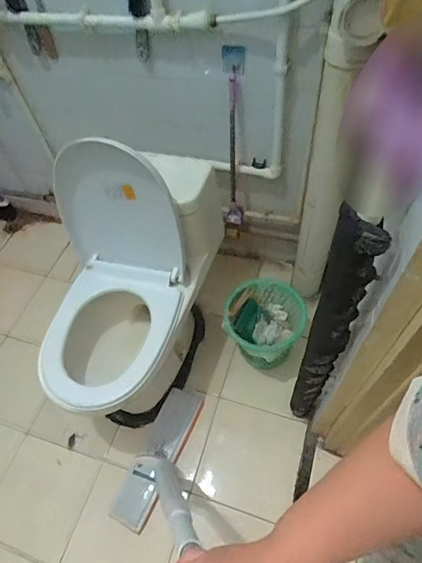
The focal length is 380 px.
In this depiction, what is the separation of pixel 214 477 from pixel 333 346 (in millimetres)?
673

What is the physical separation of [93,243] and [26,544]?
36.16 inches

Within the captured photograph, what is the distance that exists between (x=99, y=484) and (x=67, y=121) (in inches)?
49.75

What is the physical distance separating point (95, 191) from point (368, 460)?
0.90 meters

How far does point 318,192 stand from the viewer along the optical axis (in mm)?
1063

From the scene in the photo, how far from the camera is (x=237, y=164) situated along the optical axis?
124.7cm

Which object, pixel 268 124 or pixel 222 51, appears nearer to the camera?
pixel 222 51

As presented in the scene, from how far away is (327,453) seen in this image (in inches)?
44.64

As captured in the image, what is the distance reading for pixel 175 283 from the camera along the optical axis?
1.10 meters

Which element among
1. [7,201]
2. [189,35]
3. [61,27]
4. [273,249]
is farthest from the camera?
[7,201]

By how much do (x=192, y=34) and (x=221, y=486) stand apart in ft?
4.13

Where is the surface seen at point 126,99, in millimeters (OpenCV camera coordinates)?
(-279, -600, 1251)

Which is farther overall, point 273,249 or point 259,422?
point 273,249

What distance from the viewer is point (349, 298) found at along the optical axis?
620 millimetres

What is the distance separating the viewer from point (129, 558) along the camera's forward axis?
3.513ft

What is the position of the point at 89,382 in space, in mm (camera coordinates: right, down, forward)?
(-395, 329, 1233)

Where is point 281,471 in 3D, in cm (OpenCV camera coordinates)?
(21.6, 58.0, 116.2)

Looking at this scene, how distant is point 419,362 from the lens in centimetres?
57.9

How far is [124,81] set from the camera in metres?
1.19

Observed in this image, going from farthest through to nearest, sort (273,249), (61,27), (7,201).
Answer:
(7,201) → (273,249) → (61,27)

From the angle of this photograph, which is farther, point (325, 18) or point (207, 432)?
point (207, 432)

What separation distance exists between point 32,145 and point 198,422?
1252mm

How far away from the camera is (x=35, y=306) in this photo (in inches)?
65.40
